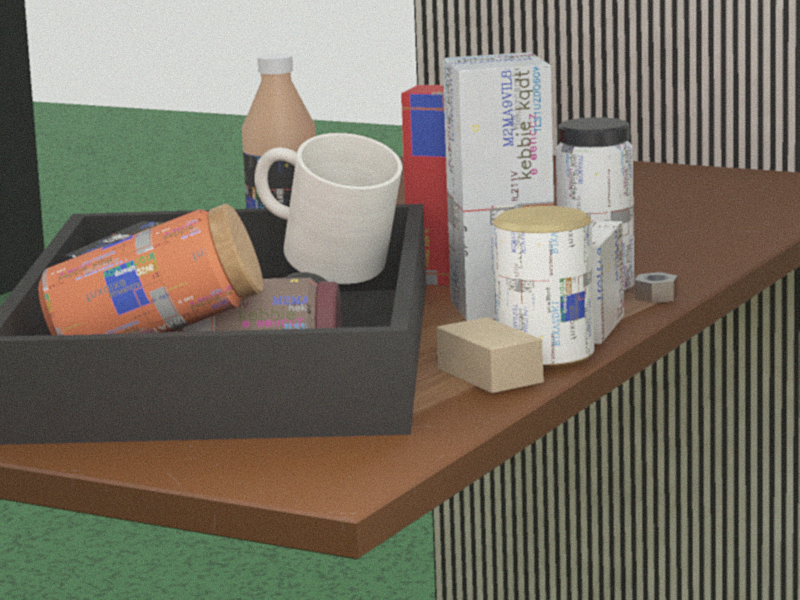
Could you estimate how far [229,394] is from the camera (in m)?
1.626

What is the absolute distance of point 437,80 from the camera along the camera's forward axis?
2.602 m

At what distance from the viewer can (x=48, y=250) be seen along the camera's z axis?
188.1 centimetres

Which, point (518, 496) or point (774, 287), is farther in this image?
point (518, 496)

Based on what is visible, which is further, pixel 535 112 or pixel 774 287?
pixel 774 287

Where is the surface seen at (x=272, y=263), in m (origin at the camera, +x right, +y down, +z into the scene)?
(-0.108, -0.031, 2.002)

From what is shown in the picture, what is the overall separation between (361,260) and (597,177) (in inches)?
8.42

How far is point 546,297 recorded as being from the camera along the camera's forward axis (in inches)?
68.60

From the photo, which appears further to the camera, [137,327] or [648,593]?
[648,593]

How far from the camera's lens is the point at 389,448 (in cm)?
160.2

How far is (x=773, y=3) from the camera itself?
2.389 meters

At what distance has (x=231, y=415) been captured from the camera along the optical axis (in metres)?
1.630

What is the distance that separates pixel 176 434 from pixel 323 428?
0.336 feet

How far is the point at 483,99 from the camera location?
185.4 cm

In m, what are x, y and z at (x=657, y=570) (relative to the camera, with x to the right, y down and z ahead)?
(0.286, 0.301, 2.616)

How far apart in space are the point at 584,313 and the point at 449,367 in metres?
0.109

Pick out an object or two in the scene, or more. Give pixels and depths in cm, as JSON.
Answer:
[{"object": "box", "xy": [490, 354], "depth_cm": 169.7}, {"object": "jar", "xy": [155, 278], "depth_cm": 163.7}]

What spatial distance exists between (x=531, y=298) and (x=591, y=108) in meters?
0.807
